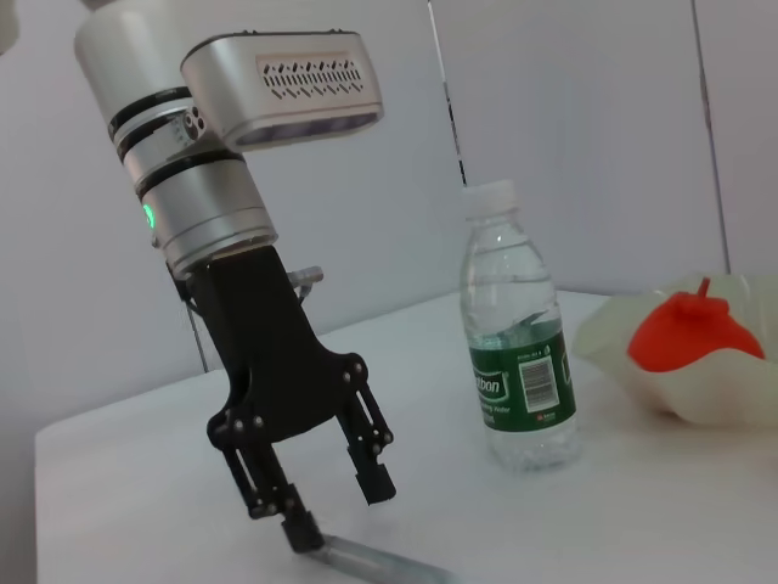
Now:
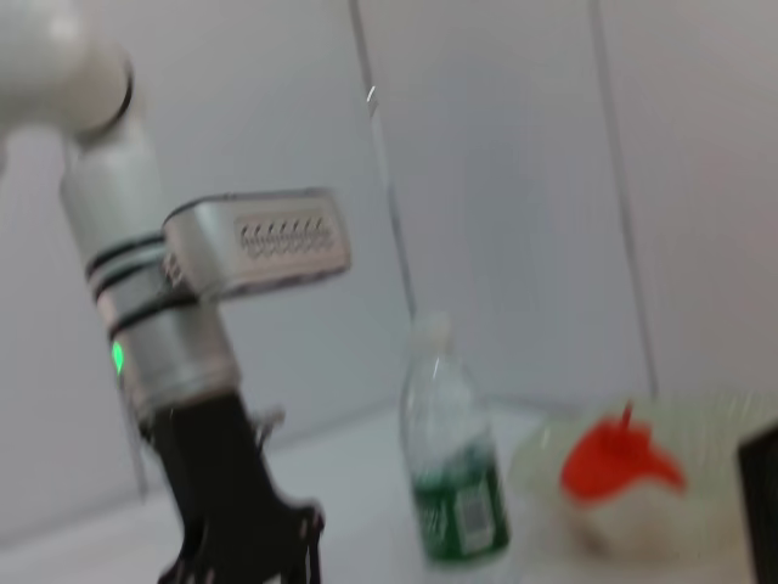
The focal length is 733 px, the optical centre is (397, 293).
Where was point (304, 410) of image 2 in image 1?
[361, 292]
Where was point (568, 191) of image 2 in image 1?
[645, 49]
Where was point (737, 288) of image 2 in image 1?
out of view
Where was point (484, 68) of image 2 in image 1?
out of view
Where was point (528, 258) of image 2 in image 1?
[597, 128]
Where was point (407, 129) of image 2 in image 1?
out of view
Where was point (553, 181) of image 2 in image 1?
[629, 39]
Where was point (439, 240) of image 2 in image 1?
[500, 113]
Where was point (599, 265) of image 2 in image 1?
[678, 131]
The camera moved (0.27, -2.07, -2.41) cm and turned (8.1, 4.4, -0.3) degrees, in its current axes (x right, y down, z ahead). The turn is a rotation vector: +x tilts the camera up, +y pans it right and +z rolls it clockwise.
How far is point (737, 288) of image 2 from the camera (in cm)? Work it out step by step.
In image 1: out of view, so can't triangulate
Depth by eye ≈ 62.4 cm
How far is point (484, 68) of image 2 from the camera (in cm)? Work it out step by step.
In image 1: out of view, so can't triangulate
Depth by eye ≈ 83.4 cm
